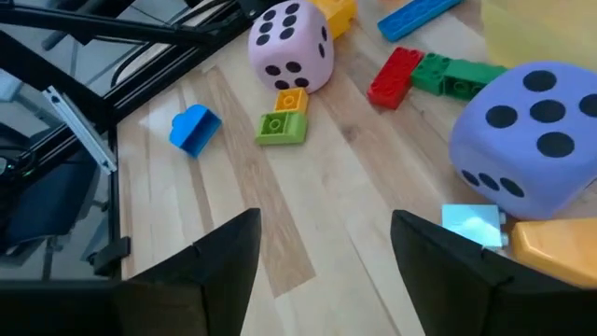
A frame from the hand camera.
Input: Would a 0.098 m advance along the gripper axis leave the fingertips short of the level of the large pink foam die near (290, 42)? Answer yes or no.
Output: yes
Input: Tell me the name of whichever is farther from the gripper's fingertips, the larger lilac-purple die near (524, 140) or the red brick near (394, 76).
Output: red brick
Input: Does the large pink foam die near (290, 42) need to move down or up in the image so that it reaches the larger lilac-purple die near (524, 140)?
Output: down
